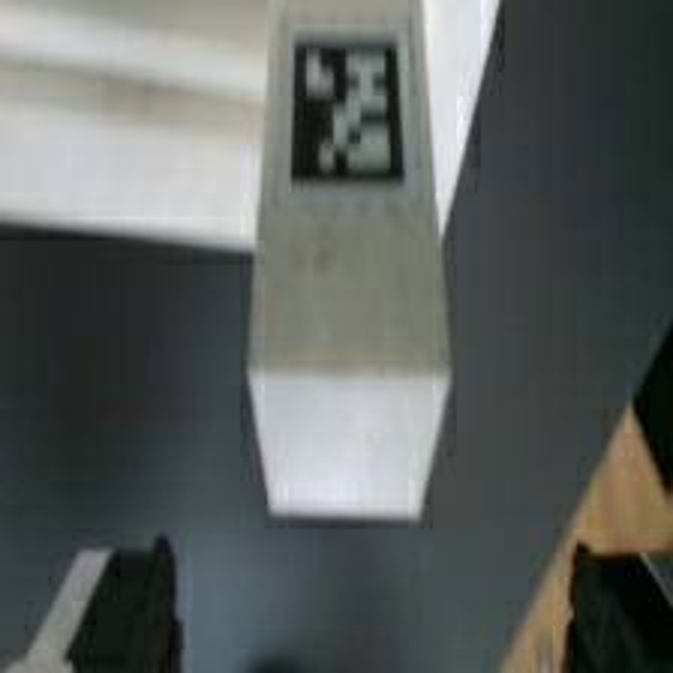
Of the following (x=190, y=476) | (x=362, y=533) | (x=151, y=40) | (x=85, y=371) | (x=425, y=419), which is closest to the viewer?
(x=425, y=419)

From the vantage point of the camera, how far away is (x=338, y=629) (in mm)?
322

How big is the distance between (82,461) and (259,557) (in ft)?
0.323

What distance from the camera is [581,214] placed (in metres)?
0.207

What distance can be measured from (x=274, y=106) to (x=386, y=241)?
1.02 inches

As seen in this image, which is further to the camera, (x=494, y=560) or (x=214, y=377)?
(x=494, y=560)

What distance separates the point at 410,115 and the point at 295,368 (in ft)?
0.118

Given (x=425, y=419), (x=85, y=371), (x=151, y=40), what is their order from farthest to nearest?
(x=85, y=371) > (x=151, y=40) > (x=425, y=419)

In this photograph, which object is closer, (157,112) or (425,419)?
(425,419)

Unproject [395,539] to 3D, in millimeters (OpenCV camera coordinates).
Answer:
(33, 71, 288)

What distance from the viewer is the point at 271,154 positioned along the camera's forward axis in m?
0.083

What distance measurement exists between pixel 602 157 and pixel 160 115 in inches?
6.70

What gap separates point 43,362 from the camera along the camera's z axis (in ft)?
0.656

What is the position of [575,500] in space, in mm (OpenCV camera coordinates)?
(145, 59, 296)

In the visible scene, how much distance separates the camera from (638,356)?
24.9 centimetres

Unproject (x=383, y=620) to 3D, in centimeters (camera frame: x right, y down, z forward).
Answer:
(2.9, 11.1, 32.5)

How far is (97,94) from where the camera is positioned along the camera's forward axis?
12.9cm

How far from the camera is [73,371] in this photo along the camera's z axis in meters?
0.204

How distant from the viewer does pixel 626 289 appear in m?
0.229

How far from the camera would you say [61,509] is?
0.778 feet

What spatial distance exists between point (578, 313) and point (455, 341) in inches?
2.40

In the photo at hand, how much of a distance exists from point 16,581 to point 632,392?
339 mm
